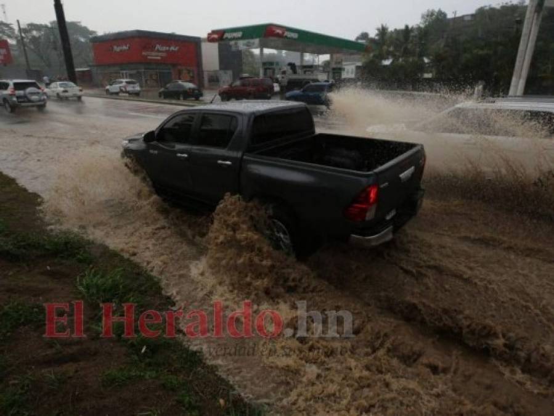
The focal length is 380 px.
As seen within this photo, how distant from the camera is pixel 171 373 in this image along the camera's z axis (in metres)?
2.98

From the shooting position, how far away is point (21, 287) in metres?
3.95

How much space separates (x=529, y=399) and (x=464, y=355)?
0.55m

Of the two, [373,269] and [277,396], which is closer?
[277,396]

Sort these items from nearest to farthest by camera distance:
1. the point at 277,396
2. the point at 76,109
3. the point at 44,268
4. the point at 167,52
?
the point at 277,396 → the point at 44,268 → the point at 76,109 → the point at 167,52

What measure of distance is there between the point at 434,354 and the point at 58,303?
11.7ft

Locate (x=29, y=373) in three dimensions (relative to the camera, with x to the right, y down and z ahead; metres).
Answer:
(-1.88, 1.25, 2.88)

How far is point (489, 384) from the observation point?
2.95 meters

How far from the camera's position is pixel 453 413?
2.68 meters

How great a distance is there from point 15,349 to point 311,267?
9.85 feet

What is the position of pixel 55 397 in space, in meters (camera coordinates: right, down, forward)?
(-1.57, 1.34, 2.69)

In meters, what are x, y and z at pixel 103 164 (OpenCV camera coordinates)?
(-3.77, -0.95, 8.23)

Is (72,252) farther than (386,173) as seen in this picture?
Yes

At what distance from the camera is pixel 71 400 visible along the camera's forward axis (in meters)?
2.67

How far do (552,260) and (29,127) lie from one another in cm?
1821

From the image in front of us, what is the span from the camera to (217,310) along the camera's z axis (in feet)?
12.7

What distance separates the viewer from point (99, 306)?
12.3 feet

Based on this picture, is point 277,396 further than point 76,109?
No

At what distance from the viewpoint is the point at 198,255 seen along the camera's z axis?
5031 mm

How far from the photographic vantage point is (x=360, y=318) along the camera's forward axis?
370 cm

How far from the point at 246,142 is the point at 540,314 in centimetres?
352

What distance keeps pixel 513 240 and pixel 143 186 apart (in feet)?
18.7

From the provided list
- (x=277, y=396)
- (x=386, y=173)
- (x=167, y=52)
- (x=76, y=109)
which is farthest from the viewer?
(x=167, y=52)
